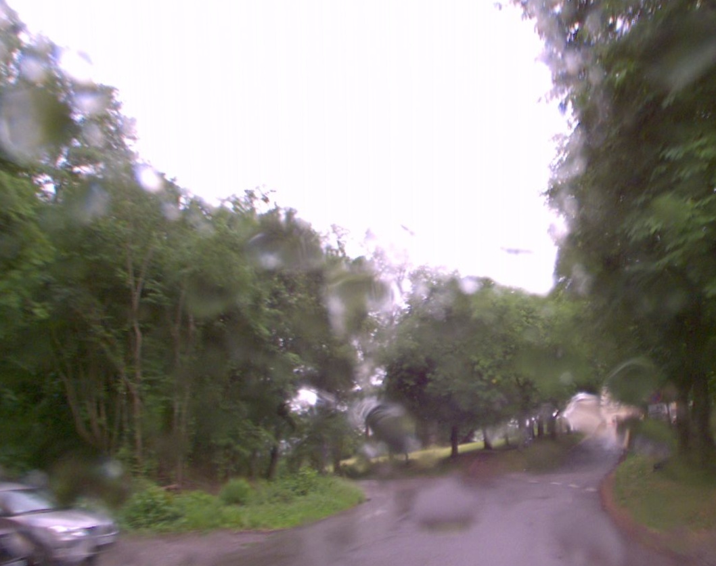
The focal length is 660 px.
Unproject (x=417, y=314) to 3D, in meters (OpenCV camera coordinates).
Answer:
(4.53, 2.22, 48.20)

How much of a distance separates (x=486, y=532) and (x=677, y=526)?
11.7 ft

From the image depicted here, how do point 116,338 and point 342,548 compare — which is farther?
point 116,338

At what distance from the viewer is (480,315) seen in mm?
46417

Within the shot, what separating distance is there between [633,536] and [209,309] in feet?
76.7

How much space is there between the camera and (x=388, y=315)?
58.6m

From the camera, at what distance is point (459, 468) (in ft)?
146

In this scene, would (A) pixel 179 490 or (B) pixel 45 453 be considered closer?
(A) pixel 179 490

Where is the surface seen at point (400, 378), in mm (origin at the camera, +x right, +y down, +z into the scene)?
(3134, 6470, 46140)

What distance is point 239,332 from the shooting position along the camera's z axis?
32.9 metres

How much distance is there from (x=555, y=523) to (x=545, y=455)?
39388mm

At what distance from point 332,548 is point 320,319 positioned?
2582 cm

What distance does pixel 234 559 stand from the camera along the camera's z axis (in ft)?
36.7

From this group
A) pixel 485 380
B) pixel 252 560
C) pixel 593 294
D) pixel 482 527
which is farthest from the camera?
pixel 485 380

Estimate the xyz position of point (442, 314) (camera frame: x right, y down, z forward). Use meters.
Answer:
(6.53, 2.26, 49.62)

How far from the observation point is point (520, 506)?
17.0 meters

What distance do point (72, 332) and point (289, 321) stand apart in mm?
9821

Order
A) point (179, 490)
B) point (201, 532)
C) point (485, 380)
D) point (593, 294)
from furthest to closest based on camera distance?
point (485, 380), point (179, 490), point (201, 532), point (593, 294)

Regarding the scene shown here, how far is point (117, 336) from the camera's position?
28718 mm

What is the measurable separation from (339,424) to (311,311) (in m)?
24.8

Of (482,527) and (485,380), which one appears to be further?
(485,380)

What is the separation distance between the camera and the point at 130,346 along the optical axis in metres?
26.9

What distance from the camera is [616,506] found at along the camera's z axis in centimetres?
1450
